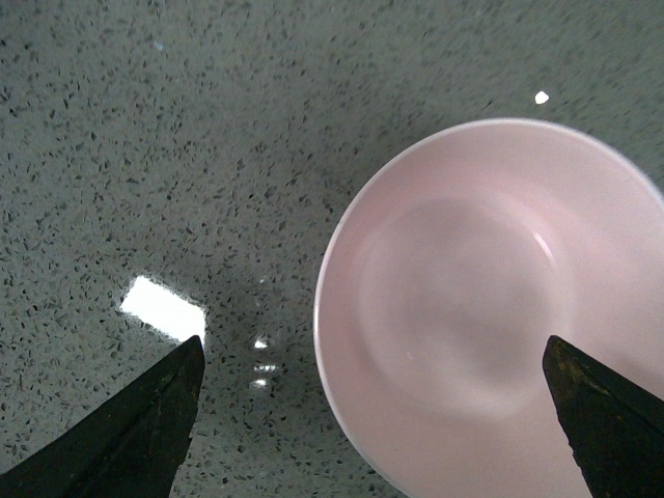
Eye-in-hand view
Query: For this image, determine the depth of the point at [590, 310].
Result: About 14.9 centimetres.
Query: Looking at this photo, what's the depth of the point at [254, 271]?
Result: About 15.2 centimetres.
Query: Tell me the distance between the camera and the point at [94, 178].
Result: About 14.9 centimetres.
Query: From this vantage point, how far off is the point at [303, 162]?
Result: About 15.5 centimetres.
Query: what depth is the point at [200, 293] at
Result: About 15.0 centimetres.
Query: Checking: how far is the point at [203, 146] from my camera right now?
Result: About 15.2 centimetres.
